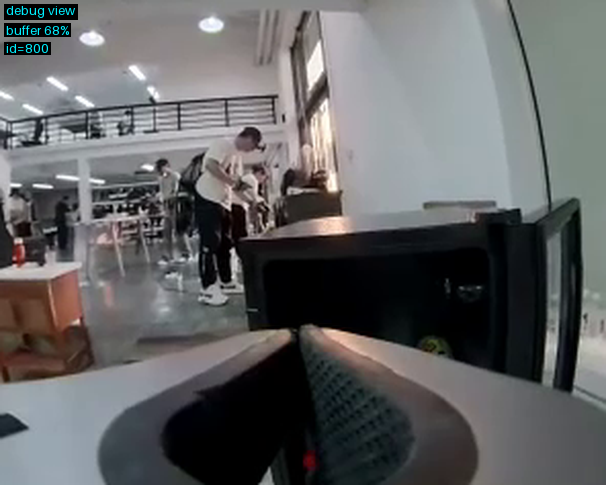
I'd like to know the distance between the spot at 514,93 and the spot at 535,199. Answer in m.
0.52 m
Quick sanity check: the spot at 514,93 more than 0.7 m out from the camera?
yes
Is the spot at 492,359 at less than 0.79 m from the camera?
yes
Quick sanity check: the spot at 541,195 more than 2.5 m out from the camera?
no
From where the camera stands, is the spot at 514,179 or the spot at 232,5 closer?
the spot at 514,179
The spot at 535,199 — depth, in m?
1.27 m
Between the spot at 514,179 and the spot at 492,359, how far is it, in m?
1.19 m
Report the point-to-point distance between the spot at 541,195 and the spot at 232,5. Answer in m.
2.59 m
